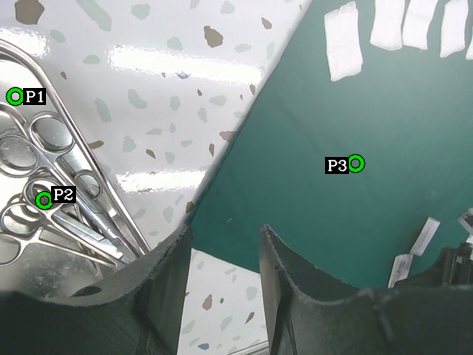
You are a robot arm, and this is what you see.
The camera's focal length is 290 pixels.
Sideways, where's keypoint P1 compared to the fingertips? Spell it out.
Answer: Left by six inches.
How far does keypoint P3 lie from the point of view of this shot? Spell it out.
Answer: Fifteen inches.
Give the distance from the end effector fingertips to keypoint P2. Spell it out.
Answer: Six inches.
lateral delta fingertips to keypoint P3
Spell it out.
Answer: Right by six inches.
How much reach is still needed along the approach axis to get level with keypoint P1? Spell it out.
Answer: Four inches.
